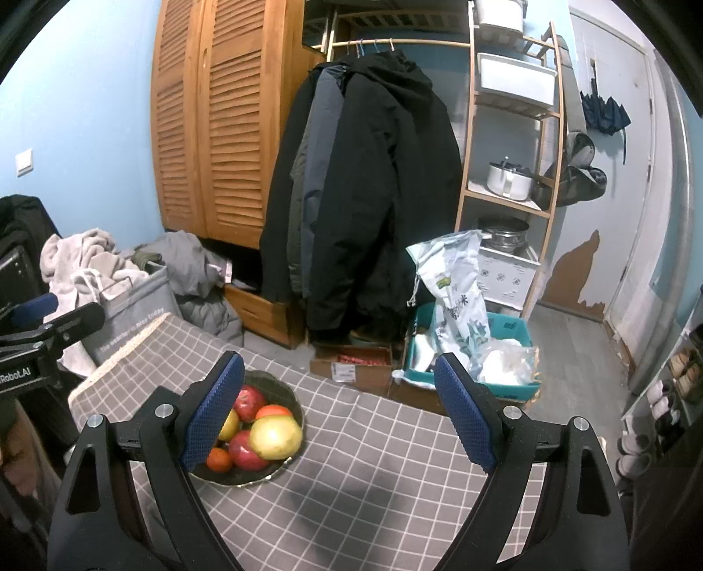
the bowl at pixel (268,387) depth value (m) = 0.498
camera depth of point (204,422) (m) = 0.072
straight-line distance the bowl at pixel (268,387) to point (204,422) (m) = 0.465
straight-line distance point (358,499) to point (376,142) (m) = 0.701
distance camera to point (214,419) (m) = 0.078
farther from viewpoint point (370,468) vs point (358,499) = point (370,468)
